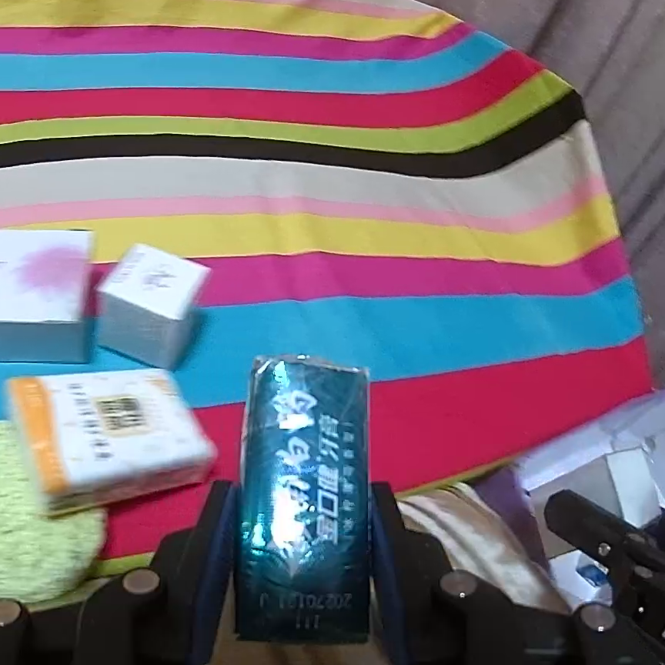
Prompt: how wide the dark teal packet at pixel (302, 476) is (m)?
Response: 0.029 meters

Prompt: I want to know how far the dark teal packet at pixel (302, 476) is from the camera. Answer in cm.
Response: 10.3 centimeters

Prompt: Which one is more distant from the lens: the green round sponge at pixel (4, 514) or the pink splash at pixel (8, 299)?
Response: the pink splash

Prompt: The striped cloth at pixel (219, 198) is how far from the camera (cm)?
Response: 32.6 centimeters

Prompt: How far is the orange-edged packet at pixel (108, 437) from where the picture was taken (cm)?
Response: 16.0 centimeters

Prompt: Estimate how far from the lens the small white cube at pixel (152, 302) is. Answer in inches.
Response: 8.0 inches

